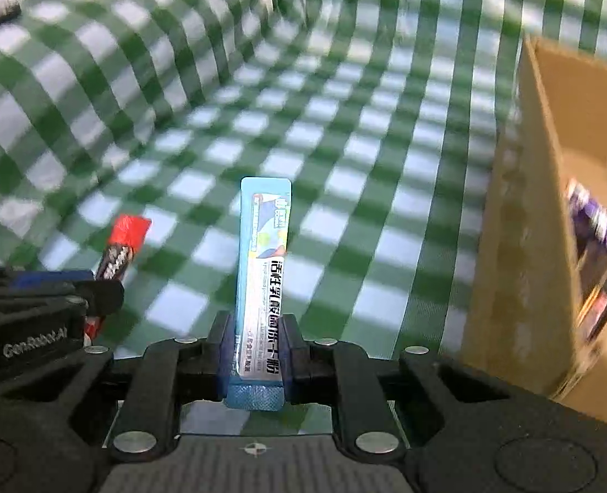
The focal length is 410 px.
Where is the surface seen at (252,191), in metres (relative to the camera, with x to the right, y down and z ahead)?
(-0.022, -0.023, 0.173)

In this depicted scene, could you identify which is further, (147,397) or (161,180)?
(161,180)

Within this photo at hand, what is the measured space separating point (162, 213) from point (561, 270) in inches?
11.53

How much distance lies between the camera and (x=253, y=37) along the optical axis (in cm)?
51.9

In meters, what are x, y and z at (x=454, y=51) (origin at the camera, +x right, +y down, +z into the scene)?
(0.225, -0.275, 0.520)

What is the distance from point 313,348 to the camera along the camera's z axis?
0.338ft

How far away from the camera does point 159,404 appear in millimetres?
67

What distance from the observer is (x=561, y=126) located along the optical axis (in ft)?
1.146

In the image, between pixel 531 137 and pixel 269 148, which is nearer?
pixel 531 137

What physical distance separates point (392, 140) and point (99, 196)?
0.295m

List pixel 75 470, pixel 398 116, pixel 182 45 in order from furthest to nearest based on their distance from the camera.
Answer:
1. pixel 398 116
2. pixel 182 45
3. pixel 75 470

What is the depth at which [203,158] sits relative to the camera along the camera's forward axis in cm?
38.2

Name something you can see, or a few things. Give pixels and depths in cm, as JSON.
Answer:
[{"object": "open cardboard box", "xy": [536, 242], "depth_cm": 16.5}, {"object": "light blue stick sachet", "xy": [264, 253], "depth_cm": 16.2}]

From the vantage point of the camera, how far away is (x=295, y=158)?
1.260 ft

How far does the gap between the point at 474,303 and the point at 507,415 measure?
0.694 ft

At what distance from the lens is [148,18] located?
1.142 ft

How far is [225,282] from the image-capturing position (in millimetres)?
279

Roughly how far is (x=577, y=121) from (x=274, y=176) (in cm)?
31.5
